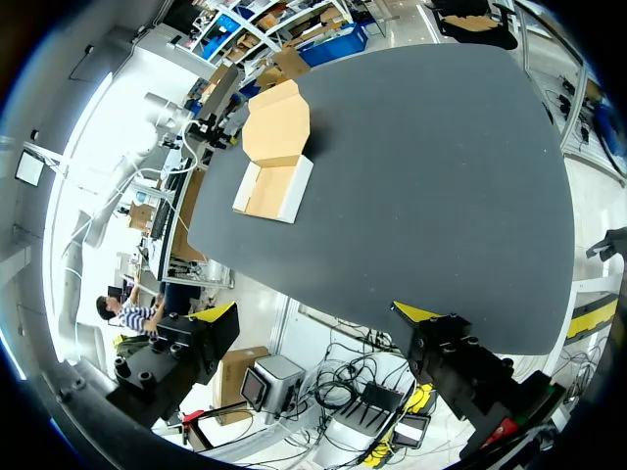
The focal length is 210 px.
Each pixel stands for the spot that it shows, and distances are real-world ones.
- spatial distance the spot at pixel (213, 278) to the spot at pixel (388, 366): 152.1 cm
- the spot at pixel (368, 205) camera range: 33.1 cm
- the spot at pixel (213, 278) rearward offset from the spot at pixel (270, 261): 119.4 cm
- direct distance the spot at pixel (296, 118)–the spot at pixel (368, 205): 23.3 cm
- distance camera to the spot at pixel (388, 366): 80.1 cm
- the spot at pixel (262, 87) camera depth: 190.9 cm
- direct distance the spot at pixel (262, 87)–the spot at pixel (409, 258): 252.5 cm
